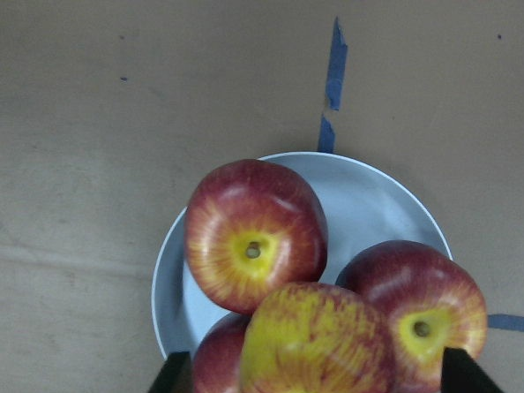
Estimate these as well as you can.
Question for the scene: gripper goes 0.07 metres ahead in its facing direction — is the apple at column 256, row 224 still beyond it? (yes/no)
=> no
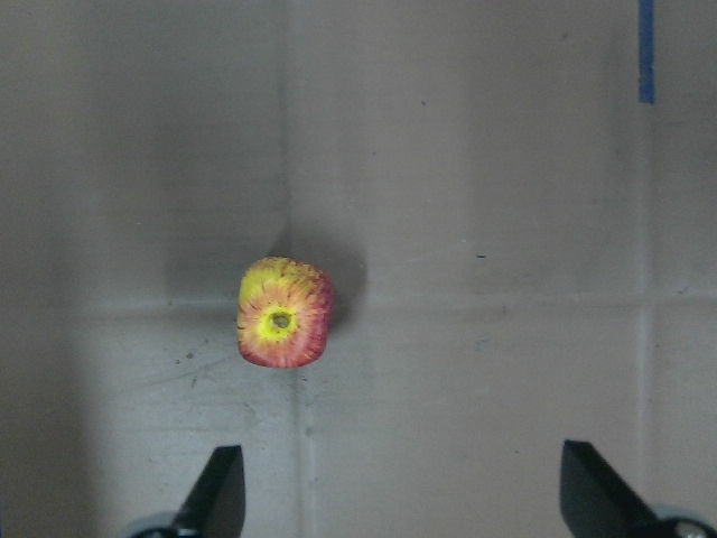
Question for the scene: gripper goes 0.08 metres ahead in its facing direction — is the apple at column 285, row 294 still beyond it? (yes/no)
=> yes
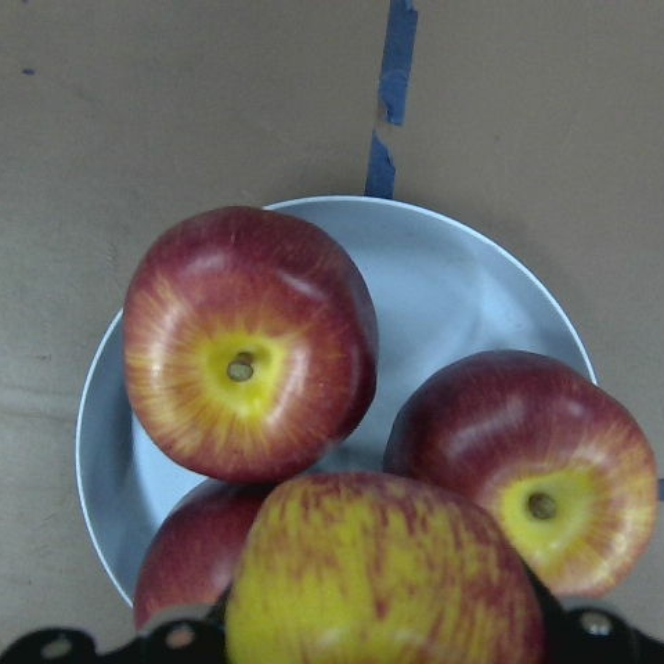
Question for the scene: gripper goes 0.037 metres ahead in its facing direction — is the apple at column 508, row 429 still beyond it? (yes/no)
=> no
